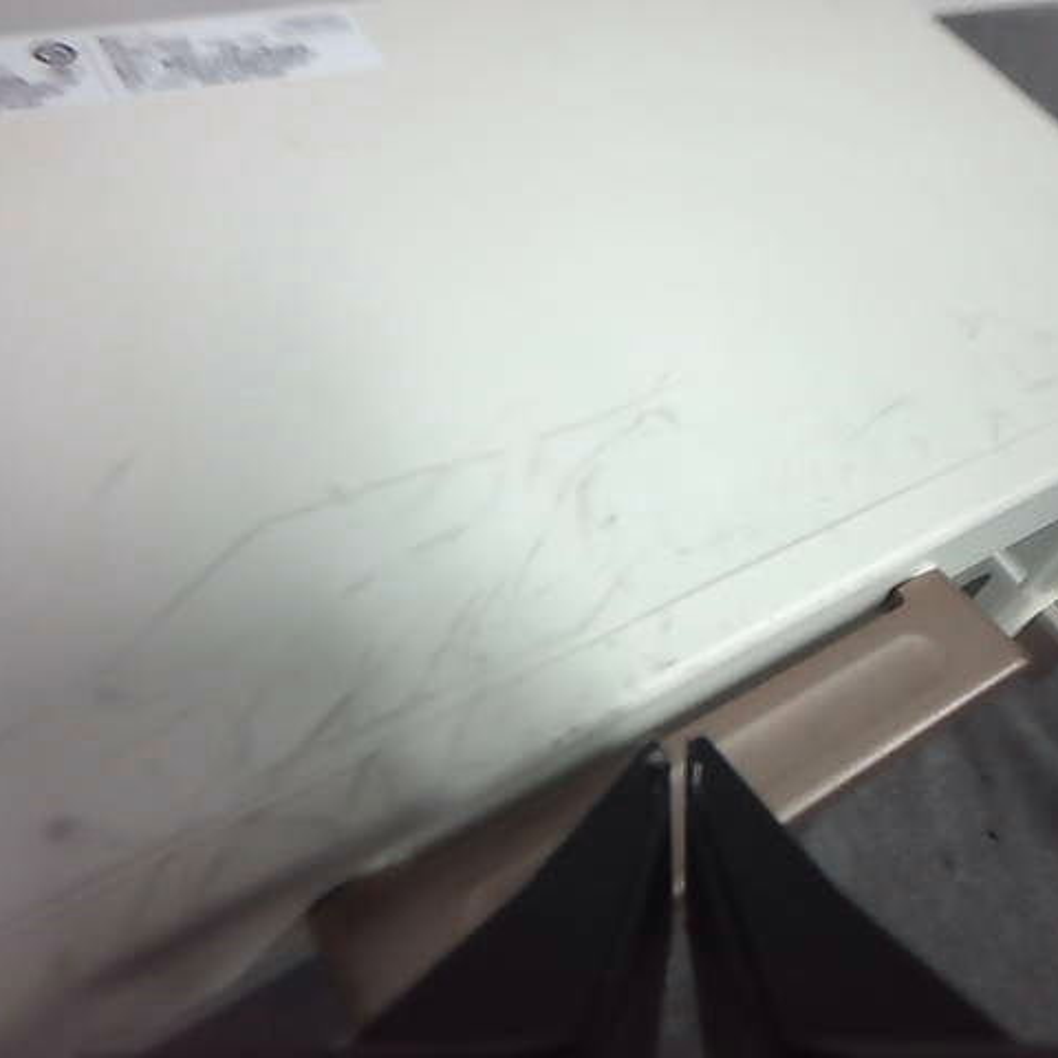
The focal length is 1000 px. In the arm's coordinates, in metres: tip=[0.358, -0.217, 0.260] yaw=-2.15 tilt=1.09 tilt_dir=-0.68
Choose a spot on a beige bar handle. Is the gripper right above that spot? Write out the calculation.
Beige bar handle: pixel (847, 704)
Where the gripper would land: (652, 807)
Error right in the image ≈ 0.038 m
Error up in the image ≈ 0.030 m
Image right, in the arm's axes = (cos(yaw), sin(yaw)) = (cos(-2.15), sin(-2.15)) = (-0.547, -0.837)
Image up, in the arm's axes = (-sin(yaw), cos(yaw)) = (0.837, -0.547)
Move = error right × image right + error up × image up = 0.038 × (-0.547, -0.837) + 0.030 × (0.837, -0.547) = (0.004, -0.048) m
New position = tip + move = (0.358, -0.217) + (0.004, -0.048) = (0.362, -0.265) m
Length of the move = √(0.004² + (-0.048)²) = 0.048 m
Lined up (within 0.02 m)? 0.048 ≥ 0.02, so no
